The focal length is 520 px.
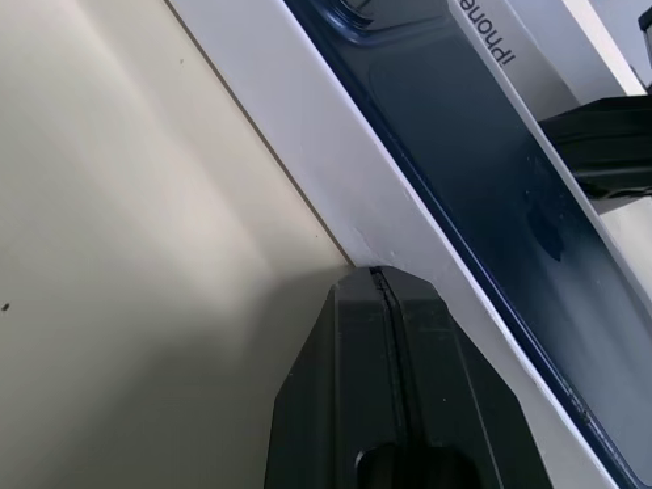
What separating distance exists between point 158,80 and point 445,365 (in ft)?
0.24

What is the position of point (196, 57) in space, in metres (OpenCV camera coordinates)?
(-0.026, -0.038, 0.105)

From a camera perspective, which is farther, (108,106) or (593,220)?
(593,220)

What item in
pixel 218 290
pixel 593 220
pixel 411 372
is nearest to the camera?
pixel 411 372

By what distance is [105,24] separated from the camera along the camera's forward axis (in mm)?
94

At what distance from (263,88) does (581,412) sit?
0.09 metres

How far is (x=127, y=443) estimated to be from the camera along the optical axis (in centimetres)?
7.2

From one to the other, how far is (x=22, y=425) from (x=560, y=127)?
0.18 metres

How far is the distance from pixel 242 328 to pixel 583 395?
0.214ft

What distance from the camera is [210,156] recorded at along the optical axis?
97mm

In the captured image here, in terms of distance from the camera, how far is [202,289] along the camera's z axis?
0.09m

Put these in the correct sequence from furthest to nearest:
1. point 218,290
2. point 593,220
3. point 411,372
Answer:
point 593,220 → point 218,290 → point 411,372

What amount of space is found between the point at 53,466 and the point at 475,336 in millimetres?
67

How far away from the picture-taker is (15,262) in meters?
0.07

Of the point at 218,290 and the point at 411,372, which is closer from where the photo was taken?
the point at 411,372

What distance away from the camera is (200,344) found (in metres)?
0.08

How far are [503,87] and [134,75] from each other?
109 mm

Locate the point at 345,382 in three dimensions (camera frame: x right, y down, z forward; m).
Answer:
(0.002, 0.017, 0.063)

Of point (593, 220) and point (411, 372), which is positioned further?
point (593, 220)

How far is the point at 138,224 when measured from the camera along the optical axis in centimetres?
8.4

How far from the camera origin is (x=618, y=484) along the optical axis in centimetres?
9.7

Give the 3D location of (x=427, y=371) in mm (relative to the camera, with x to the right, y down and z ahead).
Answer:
(12, 16, 64)

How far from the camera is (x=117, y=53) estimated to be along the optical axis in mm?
93
